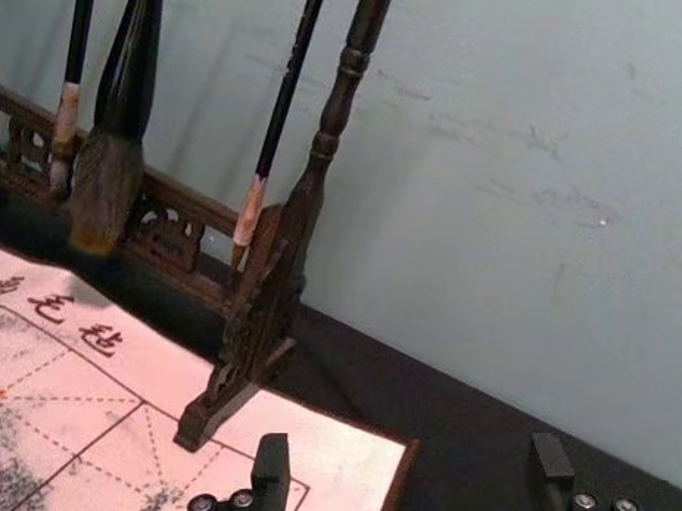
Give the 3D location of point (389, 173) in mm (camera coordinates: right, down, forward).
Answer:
(34, -57, 404)

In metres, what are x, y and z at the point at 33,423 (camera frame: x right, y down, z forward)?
(-0.144, 0.079, 0.280)

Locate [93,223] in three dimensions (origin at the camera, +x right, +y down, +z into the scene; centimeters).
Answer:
(-12.9, -1.7, 31.2)

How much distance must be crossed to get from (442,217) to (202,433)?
210 mm

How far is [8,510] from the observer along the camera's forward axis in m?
0.24

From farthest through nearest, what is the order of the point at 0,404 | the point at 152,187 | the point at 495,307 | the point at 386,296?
the point at 386,296 → the point at 495,307 → the point at 152,187 → the point at 0,404

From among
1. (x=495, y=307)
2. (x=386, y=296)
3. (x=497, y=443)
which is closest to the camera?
(x=497, y=443)

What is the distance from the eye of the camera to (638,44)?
33.0cm

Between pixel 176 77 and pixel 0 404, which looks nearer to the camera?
pixel 0 404

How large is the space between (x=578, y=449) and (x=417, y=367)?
0.13 m

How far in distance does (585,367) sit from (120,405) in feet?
0.98

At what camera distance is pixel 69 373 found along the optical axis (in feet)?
1.02

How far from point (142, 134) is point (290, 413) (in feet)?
0.57

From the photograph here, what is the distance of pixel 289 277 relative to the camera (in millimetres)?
302

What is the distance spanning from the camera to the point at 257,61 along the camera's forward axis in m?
0.42

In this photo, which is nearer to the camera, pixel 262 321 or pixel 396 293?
pixel 262 321

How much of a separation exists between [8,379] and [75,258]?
4.99 inches

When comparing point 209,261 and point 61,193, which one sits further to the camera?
point 209,261

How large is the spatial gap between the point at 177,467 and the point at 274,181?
0.22 m

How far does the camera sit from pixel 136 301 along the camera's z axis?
0.38 metres

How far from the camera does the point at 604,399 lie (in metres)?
0.40

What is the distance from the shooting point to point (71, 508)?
0.823 ft

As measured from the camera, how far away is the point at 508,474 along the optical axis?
1.146 feet
